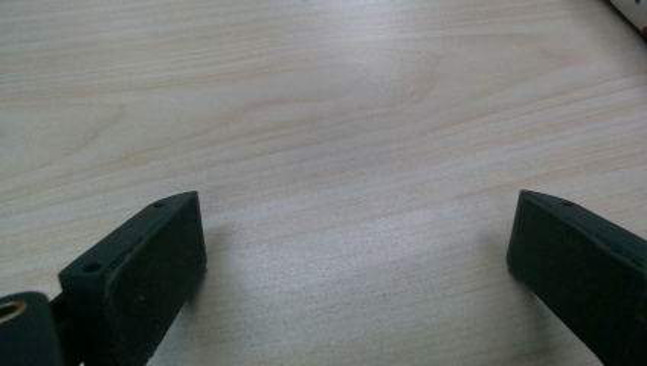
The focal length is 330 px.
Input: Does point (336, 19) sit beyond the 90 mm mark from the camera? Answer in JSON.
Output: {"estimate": true}
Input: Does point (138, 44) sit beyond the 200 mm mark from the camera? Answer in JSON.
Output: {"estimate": false}
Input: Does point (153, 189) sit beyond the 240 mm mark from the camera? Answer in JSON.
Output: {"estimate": false}
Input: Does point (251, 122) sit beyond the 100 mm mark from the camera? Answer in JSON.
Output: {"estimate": true}
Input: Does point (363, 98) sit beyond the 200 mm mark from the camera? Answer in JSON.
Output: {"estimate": false}
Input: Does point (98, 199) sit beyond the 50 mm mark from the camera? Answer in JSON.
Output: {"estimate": true}
